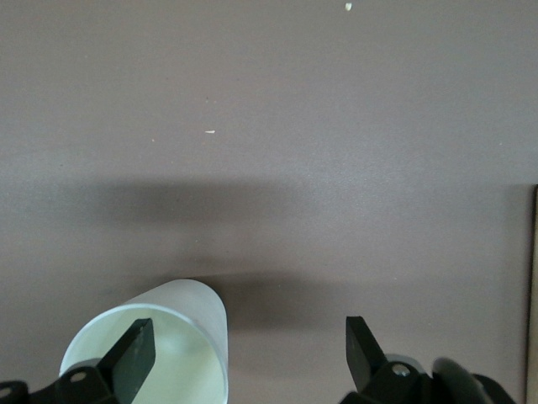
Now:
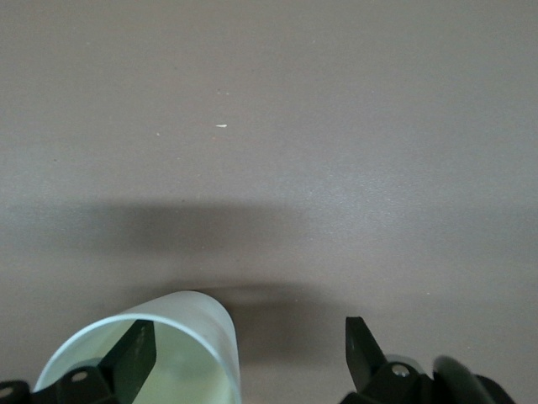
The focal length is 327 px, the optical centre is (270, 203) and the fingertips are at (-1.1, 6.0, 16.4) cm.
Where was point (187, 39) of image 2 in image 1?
[177, 50]
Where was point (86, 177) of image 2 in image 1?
[90, 179]
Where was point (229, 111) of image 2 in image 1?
[217, 118]
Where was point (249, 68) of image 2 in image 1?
[235, 77]
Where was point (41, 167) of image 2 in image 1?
[50, 171]
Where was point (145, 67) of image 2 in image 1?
[139, 78]
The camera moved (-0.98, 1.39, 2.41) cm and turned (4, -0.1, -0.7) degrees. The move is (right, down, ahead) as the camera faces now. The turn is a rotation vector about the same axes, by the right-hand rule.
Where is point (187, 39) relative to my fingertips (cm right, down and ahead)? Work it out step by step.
Match in image 1: (177, 50)
Lens distortion: small
Corrected for the turn = (177, 50) rotated by (-4, 0.1, 0.7) degrees = (182, 76)
Parallax in y = 76 − 39 = 37 px
Pixels from centre = 76 − 203 = -127 px
Depth = (focal length × move down − pixels from centre × move ahead) ÷ parallax = (327 × 1.39 − (-127) × 2.41) ÷ 37 = (454.53 − (-306.07)) ÷ 37 = 760.6 ÷ 37 = 20.6 cm
Right of the camera ≈ -5.4 cm
Down from the camera ≈ -10.5 cm
Offset = (right, down, depth) − fingertips = (-5.4, -10.5, 20.6) − (-1.1, 6.0, 16.4) = (-4.3, -16.5, 4.2) cm
Between the fingers? no
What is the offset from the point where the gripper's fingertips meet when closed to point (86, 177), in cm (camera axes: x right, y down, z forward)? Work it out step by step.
Match in image 1: (90, 179)
Lens distortion: small
Corrected for the turn = (90, 179) rotated by (-4, 0.1, 0.7) degrees = (91, 200)
Parallax in y = 200 − 177 = 23 px
Pixels from centre = 200 − 203 = -3 px
Depth = (focal length × move down − pixels from centre × move ahead) ÷ parallax = (327 × 1.39 − (-3) × 2.41) ÷ 23 = (454.53 − (-7.23)) ÷ 23 = 461.76 ÷ 23 = 20.1 cm
Right of the camera ≈ -11.5 cm
Down from the camera ≈ -1.6 cm
Offset = (right, down, depth) − fingertips = (-11.5, -1.6, 20.1) − (-1.1, 6.0, 16.4) = (-10.4, -7.6, 3.7) cm
Between the fingers? no
